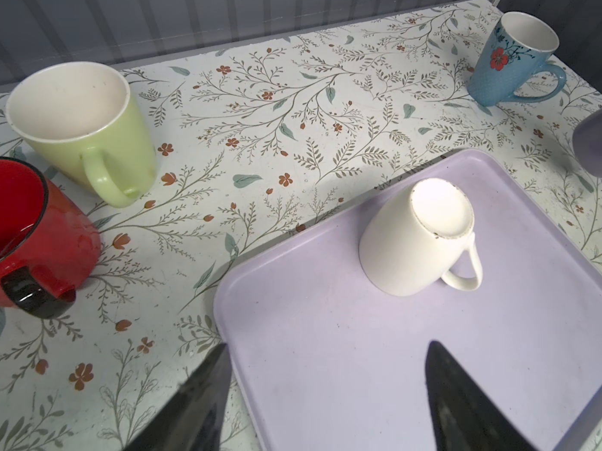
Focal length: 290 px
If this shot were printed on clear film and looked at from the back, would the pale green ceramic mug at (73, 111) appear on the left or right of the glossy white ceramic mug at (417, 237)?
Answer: right
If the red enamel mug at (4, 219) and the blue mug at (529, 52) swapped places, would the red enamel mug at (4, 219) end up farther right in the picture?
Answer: yes
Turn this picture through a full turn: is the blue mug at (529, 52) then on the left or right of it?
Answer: right
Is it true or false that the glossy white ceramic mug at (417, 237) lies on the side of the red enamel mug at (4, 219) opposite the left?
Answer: true
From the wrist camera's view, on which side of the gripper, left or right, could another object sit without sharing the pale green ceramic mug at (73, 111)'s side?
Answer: right
